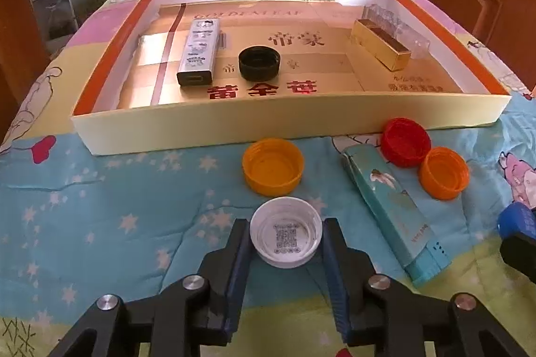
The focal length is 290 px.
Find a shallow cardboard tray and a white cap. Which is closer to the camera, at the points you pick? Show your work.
Shallow cardboard tray: pixel (290, 125), depth ≈ 15.7 cm
White cap: pixel (287, 232), depth ≈ 12.4 cm
Depths: 12.4 < 15.7
Closer to the camera: white cap
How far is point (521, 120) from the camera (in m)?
0.209
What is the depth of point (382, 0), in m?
0.318
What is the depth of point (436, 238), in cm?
12.0
